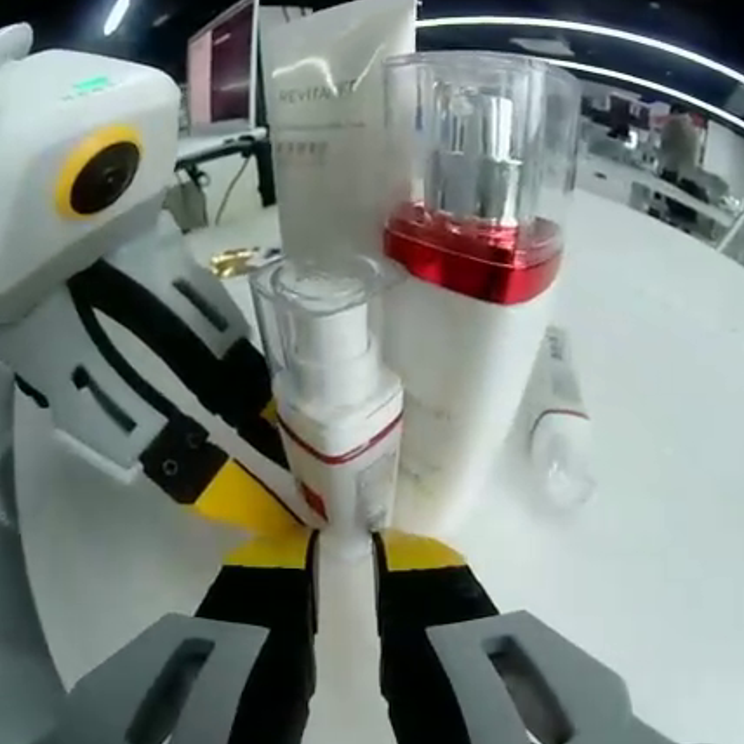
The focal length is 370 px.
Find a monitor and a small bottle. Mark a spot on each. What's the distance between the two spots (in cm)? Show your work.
Monitor: pixel (212, 66), depth ≈ 47.0 cm
Small bottle: pixel (338, 397), depth ≈ 8.1 cm
Offset in the image plane ≈ 60.9 cm
Depth offset = 47.0 - 8.1 = 38.9 cm
Total distance = sqrt(offset in the image plane^2 + depth offset^2) = sqrt(60.9^2 + 38.9^2) = 72.3 cm
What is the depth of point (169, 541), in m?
0.147
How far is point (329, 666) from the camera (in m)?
0.106
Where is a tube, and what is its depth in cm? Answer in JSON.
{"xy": [322, 61], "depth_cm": 7.5}
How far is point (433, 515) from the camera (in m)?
0.126
